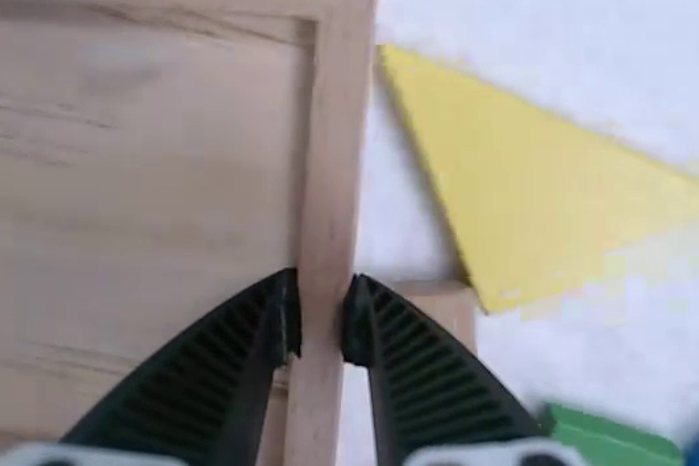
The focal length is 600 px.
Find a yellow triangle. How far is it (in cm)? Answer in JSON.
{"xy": [528, 207], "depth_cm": 13.0}
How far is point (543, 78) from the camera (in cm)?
12.5
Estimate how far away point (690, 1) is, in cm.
11.9
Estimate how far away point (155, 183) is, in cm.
13.4
